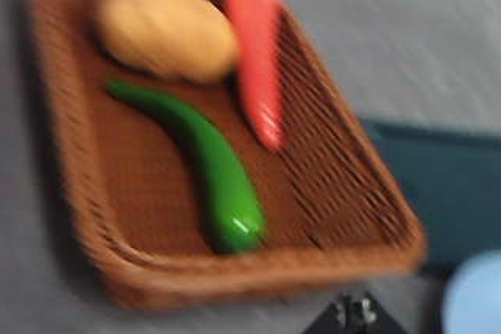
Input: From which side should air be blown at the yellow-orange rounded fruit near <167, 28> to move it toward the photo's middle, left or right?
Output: left
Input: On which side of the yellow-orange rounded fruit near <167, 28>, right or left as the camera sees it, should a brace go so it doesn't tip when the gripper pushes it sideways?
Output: left
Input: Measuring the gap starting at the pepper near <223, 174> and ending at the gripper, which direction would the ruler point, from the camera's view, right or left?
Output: right
